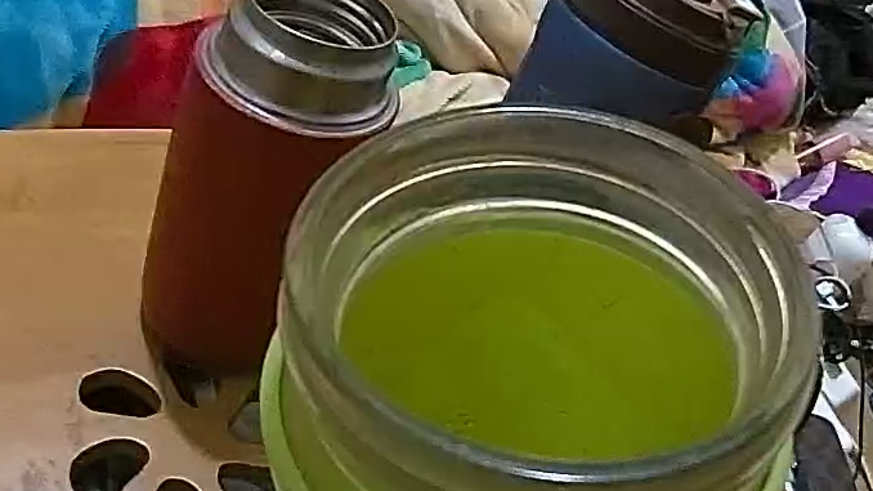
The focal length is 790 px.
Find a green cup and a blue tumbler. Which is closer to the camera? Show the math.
Green cup: pixel (540, 365), depth ≈ 10.8 cm
Blue tumbler: pixel (639, 34), depth ≈ 29.0 cm
Comparison: 10.8 < 29.0
Closer to the camera: green cup
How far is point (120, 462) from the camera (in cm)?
22.5
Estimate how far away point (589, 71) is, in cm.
30.7
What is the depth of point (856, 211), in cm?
93.0
